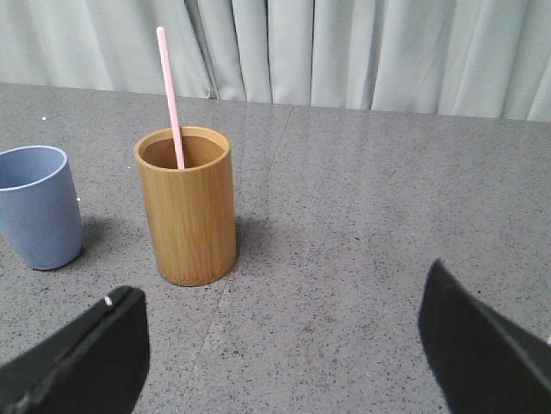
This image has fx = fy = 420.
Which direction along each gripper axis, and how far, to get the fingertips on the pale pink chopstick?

Left: 9.5 centimeters, up: 2.4 centimeters, forward: 28.1 centimeters

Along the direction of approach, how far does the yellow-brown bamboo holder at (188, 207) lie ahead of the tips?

22.7 centimeters

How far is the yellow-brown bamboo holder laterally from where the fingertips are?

Left: 7.5 centimeters

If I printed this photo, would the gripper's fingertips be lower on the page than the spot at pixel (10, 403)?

No

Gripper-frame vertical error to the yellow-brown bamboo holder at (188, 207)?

Down: 6.0 centimeters

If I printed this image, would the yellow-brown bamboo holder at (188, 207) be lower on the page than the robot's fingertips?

No

